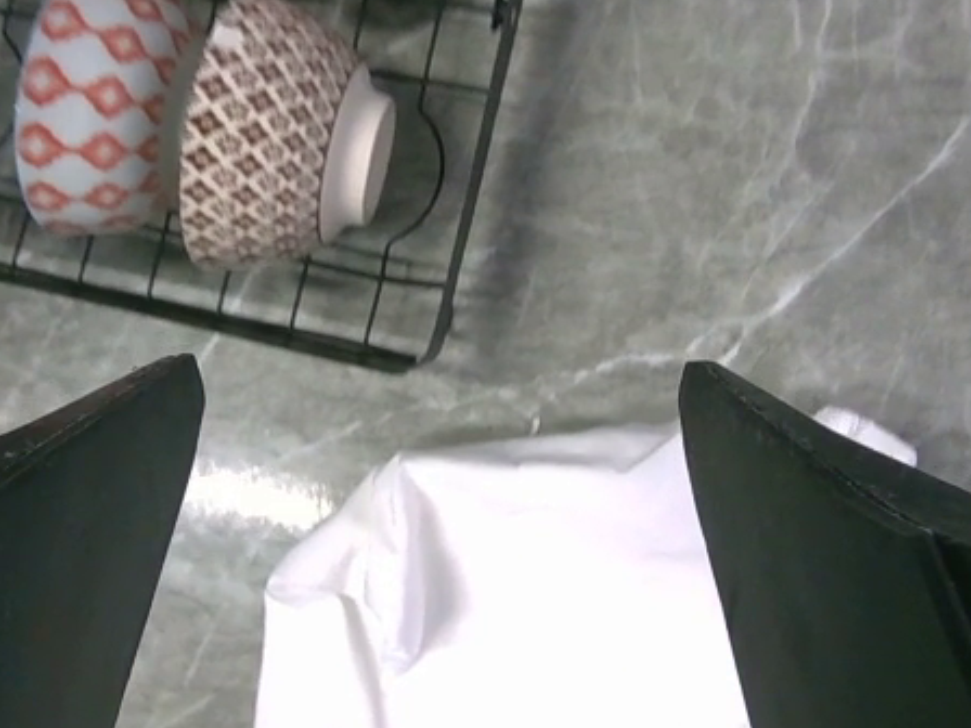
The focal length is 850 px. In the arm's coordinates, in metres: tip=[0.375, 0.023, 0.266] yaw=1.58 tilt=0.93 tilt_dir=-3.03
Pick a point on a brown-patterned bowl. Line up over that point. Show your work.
Brown-patterned bowl: pixel (287, 120)
Where the gripper would land: (532, 337)
Gap right in the picture ~ -0.079 m
Gap up in the picture ~ 0.080 m
Picture right, in the arm's axes = (cos(yaw), sin(yaw)) = (cos(1.58), sin(1.58)) = (-0.009, 1.000)
Picture up, in the arm's axes = (-sin(yaw), cos(yaw)) = (-1.000, -0.009)
Move = gap right * picture right + gap up * picture up = -0.079 * (-0.009, 1.000) + 0.080 * (-1.000, -0.009) = (-0.079, -0.080) m
Goal = tip + move = (0.375, 0.023) + (-0.079, -0.080) = (0.296, -0.057) m
Distance to move = sqrt((-0.079)**2 + (-0.080)**2) = 0.112 m
Lined up before moving (within 0.02 m)? 0.112 >= 0.02, so no
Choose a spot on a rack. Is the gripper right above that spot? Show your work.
Rack: pixel (432, 16)
Where the gripper would land: (532, 337)
Gap right in the picture ~ -0.048 m
Gap up in the picture ~ 0.153 m
Picture right, in the arm's axes = (cos(yaw), sin(yaw)) = (cos(1.58), sin(1.58)) = (-0.009, 1.000)
Picture up, in the arm's axes = (-sin(yaw), cos(yaw)) = (-1.000, -0.009)
Move = gap right * picture right + gap up * picture up = -0.048 * (-0.009, 1.000) + 0.153 * (-1.000, -0.009) = (-0.153, -0.049) m
Goal = tip + move = (0.375, 0.023) + (-0.153, -0.049) = (0.222, -0.026) m
Distance to move = sqrt((-0.153)**2 + (-0.049)**2) = 0.161 m
Lined up (within 0.02 m)? 0.161 >= 0.02, so no
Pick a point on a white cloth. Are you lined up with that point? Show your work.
White cloth: pixel (499, 629)
Where the gripper would land: (532, 337)
Gap right in the picture ~ -0.015 m
Gap up in the picture ~ -0.133 m
Picture right, in the arm's axes = (cos(yaw), sin(yaw)) = (cos(1.58), sin(1.58)) = (-0.009, 1.000)
Picture up, in the arm's axes = (-sin(yaw), cos(yaw)) = (-1.000, -0.009)
Move = gap right * picture right + gap up * picture up = -0.015 * (-0.009, 1.000) + (-0.133) * (-1.000, -0.009) = (0.133, -0.014) m
Goal = tip + move = (0.375, 0.023) + (0.133, -0.014) = (0.508, 0.009) m
Distance to move = sqrt(0.133**2 + (-0.014)**2) = 0.134 m
Lined up (within 0.02 m)? 0.134 >= 0.02, so no
